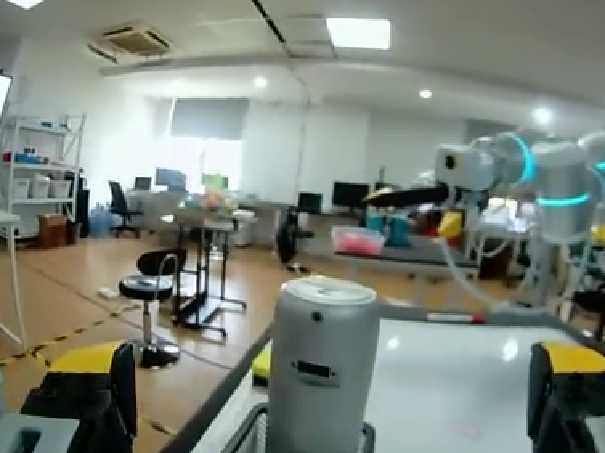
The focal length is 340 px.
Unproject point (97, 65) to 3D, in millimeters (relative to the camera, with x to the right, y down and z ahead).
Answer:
(-3172, -2319, 4018)

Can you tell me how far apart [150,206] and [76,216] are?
46.97 inches

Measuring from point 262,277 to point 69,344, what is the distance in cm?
253.2

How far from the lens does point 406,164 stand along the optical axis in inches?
182.54

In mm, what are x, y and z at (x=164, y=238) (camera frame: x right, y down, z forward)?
(-2040, 201, 4739)

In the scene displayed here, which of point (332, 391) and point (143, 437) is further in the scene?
point (143, 437)

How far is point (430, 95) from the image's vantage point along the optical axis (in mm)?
4158

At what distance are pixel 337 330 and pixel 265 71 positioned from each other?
14.642 ft

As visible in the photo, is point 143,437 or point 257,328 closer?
point 143,437

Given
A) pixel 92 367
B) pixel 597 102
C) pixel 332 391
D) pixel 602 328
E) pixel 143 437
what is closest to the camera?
pixel 92 367

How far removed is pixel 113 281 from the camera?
2779 millimetres

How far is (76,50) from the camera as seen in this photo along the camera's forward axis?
11.325ft

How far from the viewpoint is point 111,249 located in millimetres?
3856

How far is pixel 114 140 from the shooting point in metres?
4.69

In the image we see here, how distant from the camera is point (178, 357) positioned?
1806 mm

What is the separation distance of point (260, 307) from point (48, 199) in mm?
3104

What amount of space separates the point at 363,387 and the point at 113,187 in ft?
17.63

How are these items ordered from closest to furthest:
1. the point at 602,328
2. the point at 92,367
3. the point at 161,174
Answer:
1. the point at 92,367
2. the point at 602,328
3. the point at 161,174

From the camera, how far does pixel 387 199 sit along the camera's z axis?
535mm

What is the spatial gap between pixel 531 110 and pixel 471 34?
2099 mm

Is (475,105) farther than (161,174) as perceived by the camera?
No

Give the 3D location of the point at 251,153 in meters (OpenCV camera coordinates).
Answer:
(-0.782, -1.084, 4.994)

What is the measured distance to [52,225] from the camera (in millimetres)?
3318
